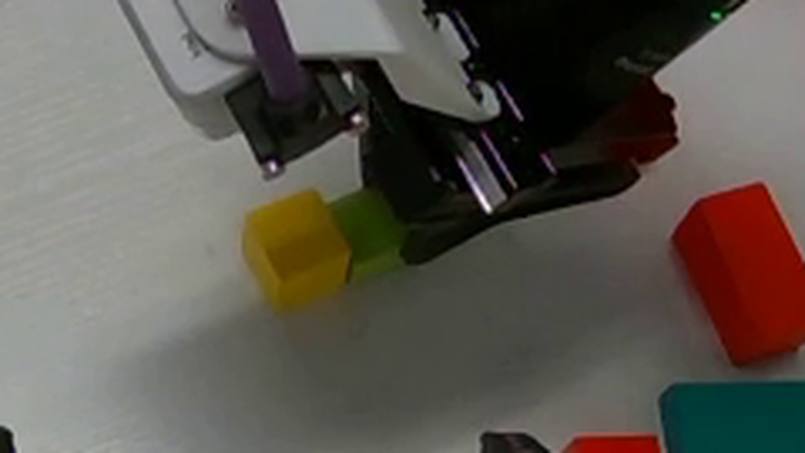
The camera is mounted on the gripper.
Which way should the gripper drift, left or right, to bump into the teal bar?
right
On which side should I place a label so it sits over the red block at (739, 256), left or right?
right
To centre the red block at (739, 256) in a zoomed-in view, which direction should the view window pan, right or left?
right
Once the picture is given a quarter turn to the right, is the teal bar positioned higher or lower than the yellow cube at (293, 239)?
lower
